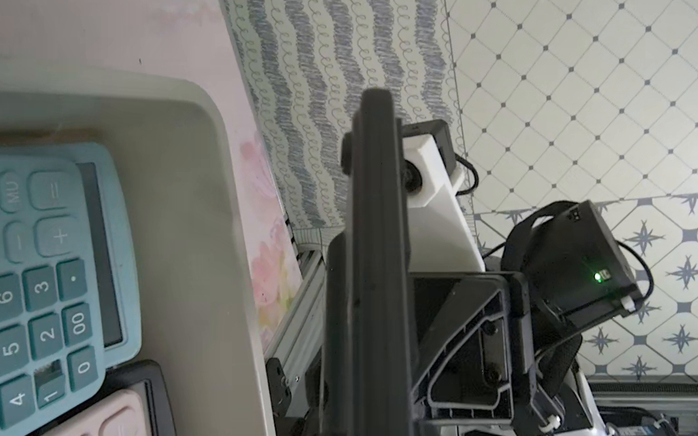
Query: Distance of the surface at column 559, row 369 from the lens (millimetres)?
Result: approximately 322 mm
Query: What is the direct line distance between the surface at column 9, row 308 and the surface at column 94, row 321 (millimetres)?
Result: approximately 46 mm
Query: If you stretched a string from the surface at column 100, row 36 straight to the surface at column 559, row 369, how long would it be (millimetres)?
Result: approximately 430 mm
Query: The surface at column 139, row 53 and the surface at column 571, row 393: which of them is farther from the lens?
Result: the surface at column 139, row 53
